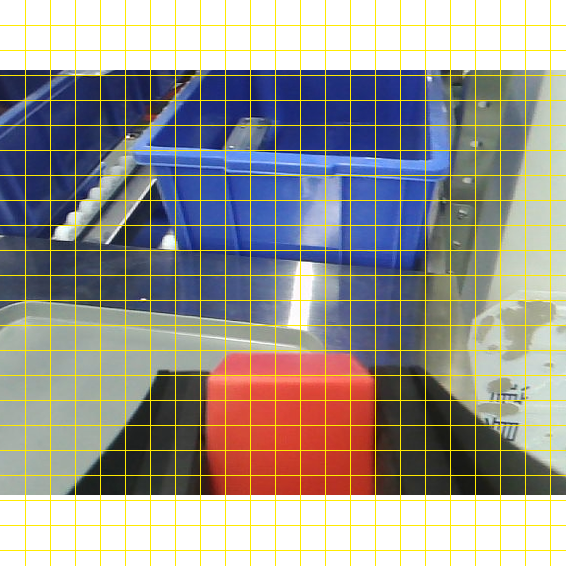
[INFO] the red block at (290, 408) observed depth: 9.5 cm
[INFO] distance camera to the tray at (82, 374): 45.7 cm
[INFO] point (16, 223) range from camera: 67.3 cm
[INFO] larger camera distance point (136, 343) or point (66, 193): point (66, 193)
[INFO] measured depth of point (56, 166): 73.8 cm
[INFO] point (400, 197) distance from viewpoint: 52.9 cm
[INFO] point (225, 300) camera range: 54.4 cm
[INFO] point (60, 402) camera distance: 43.3 cm
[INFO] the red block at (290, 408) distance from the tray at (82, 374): 41.1 cm
